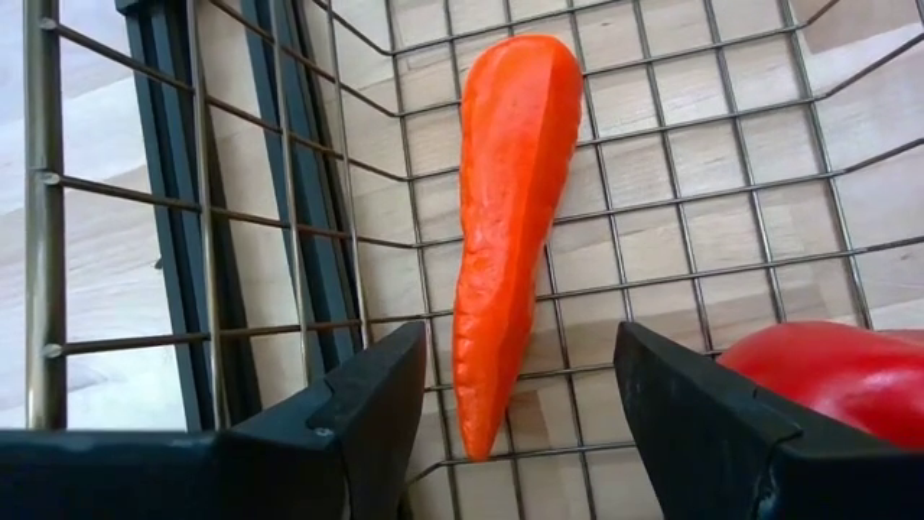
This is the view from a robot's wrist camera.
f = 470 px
As the gripper's camera sees it, which way, up or down, to aim at the carrot at (508, 217)? up
Along the direction of approach, how far does the carrot at (508, 217) lie ahead of the tips? Roughly is fine. 0.04 m
The red pepper at (830, 379) within 0.1 m of the fingers' ends? yes
